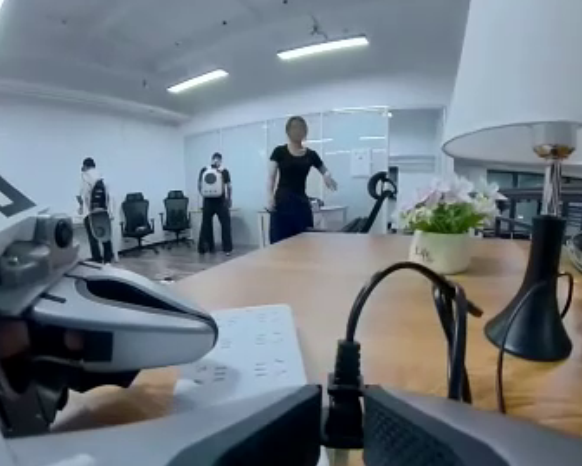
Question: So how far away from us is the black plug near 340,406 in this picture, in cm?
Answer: 9.4 centimeters

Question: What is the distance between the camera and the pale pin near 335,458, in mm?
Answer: 115 millimeters

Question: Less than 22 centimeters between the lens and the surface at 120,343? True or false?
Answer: True

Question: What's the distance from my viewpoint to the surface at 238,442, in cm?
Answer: 6.0 centimeters

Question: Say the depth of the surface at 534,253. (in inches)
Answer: 7.3 inches

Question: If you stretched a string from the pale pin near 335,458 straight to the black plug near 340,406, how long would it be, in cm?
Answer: 5.8 centimeters

